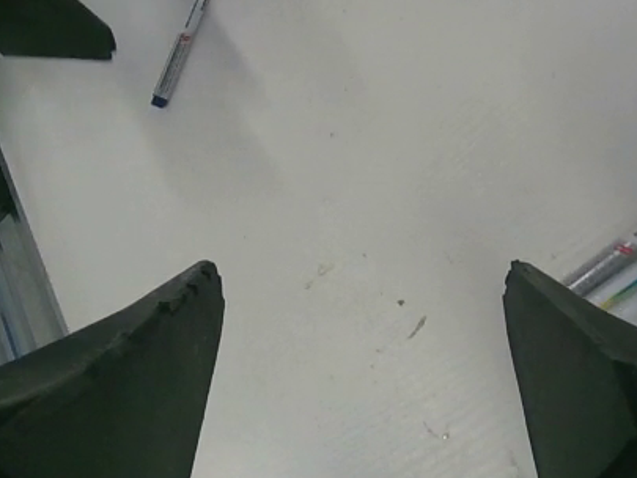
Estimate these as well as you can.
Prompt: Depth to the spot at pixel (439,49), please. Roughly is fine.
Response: Roughly 34 centimeters from the viewpoint.

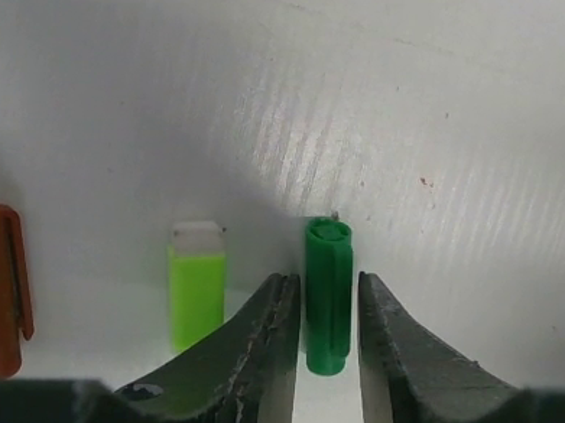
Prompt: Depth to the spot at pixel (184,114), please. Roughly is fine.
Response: Roughly 13 centimeters from the viewpoint.

